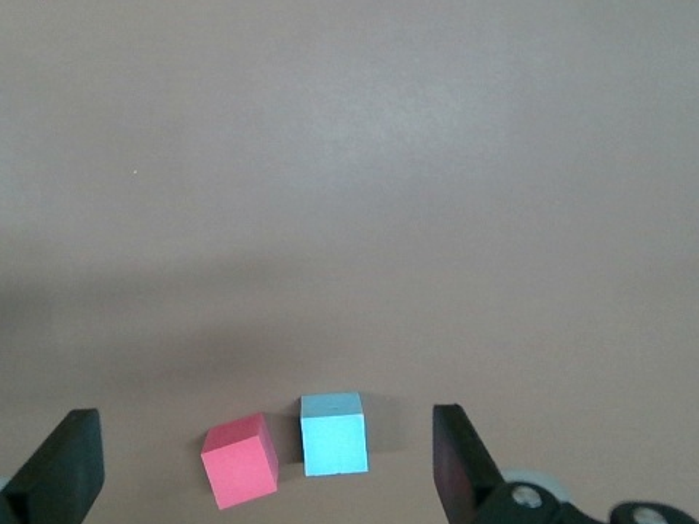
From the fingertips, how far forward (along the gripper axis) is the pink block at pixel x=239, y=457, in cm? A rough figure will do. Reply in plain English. The along-axis distance from the fingertips to the pink block at pixel x=239, y=457 works out to 36 cm.
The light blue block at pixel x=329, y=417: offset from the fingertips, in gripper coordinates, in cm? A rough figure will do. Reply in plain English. The hand-frame displacement from the fingertips to the light blue block at pixel x=329, y=417 is 4 cm right, 19 cm down and 36 cm forward.
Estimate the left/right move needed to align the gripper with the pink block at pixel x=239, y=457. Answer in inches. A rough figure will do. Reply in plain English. The TCP must translate sideways to align with the pink block at pixel x=239, y=457, by 2 in left.
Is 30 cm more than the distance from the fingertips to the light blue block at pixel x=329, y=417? No.
